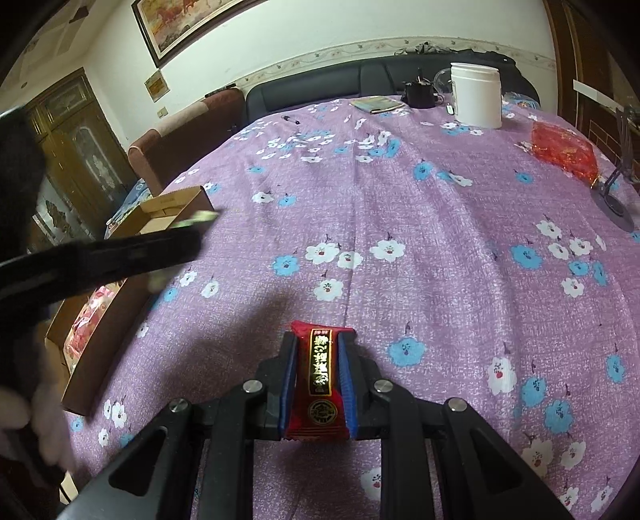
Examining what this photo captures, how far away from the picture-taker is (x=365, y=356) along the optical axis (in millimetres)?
128

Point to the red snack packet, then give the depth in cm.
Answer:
[320, 380], 10.3 cm

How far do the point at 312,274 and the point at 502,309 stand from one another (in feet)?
0.425

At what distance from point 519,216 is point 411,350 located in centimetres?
15.4

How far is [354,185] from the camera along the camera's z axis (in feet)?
0.761

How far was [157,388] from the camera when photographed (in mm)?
146

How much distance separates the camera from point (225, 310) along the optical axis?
17.8cm

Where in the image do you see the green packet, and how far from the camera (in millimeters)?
[200,217], 269 millimeters

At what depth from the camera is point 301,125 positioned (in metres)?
0.461

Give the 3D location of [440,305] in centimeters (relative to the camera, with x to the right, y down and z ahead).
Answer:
(7.4, 1.7, 13.2)

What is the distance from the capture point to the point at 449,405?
6.4 cm

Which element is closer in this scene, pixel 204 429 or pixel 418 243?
pixel 204 429

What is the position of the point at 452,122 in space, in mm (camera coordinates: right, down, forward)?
(223, -251, 296)

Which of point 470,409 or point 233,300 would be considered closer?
point 470,409

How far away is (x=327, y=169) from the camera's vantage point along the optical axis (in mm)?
270

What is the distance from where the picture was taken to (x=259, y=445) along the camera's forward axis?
10.8 centimetres

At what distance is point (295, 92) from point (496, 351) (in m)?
1.625

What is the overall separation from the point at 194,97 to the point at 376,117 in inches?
84.07

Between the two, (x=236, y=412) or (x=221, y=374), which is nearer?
(x=236, y=412)
